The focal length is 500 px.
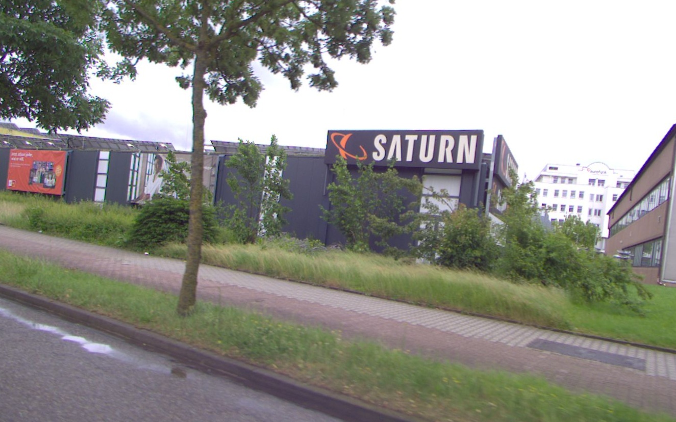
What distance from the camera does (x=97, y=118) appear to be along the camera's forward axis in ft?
43.9

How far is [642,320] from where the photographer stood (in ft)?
37.9

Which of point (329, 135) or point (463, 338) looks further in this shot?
point (329, 135)

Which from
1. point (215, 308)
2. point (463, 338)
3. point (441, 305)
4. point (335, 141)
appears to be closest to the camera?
point (215, 308)

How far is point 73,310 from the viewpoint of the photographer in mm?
7178

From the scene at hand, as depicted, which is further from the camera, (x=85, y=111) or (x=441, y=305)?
(x=85, y=111)

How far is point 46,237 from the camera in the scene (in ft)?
59.8

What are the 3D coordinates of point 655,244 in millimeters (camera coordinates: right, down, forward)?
(24082, 2470, 37540)

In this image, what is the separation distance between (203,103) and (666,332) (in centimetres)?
968

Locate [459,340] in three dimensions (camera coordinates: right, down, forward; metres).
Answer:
(1.96, 2.01, 7.95)

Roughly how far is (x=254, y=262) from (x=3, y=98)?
23.6 feet

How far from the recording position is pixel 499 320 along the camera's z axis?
10.4m

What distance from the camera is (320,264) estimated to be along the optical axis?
530 inches

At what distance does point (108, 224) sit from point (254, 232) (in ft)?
20.9

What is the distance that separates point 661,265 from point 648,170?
15914 millimetres

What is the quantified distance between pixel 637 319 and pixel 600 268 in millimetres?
4101

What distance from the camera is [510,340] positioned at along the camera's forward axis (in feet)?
27.5

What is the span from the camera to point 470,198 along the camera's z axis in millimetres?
22391

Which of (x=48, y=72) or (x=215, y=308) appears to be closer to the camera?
(x=215, y=308)

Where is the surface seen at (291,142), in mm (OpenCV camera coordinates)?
(-3168, -4448, 34880)

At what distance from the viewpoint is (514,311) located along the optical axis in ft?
34.4

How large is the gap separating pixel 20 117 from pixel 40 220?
31.4ft

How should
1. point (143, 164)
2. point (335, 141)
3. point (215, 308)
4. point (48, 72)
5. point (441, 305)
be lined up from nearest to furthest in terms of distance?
1. point (215, 308)
2. point (441, 305)
3. point (48, 72)
4. point (335, 141)
5. point (143, 164)
